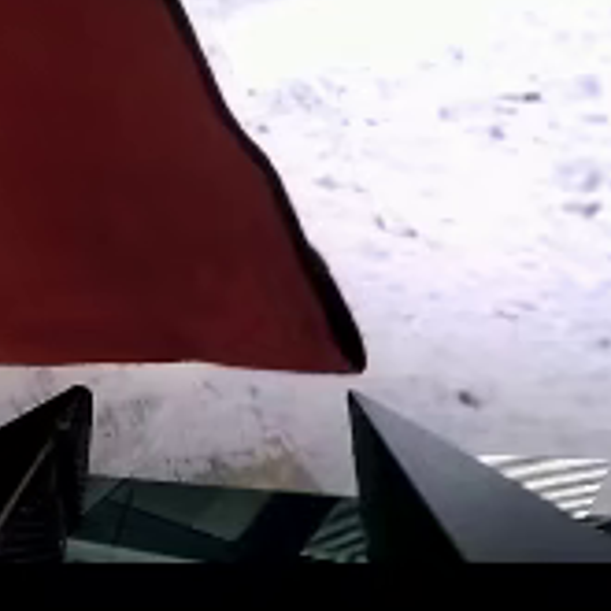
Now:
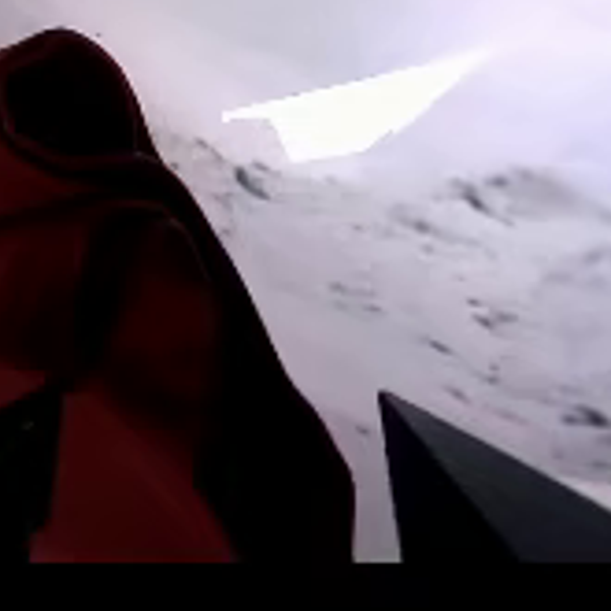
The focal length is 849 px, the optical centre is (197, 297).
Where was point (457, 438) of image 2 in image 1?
on the gripper
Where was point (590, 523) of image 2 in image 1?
on the gripper
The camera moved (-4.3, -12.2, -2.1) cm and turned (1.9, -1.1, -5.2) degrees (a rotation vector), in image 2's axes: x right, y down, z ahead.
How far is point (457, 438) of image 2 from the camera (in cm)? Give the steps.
In image 1: it moves with the camera, so can't triangulate
Estimated depth ≈ 13.8 cm
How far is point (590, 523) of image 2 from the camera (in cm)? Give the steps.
In image 1: it moves with the camera, so can't triangulate
Estimated depth ≈ 10.7 cm
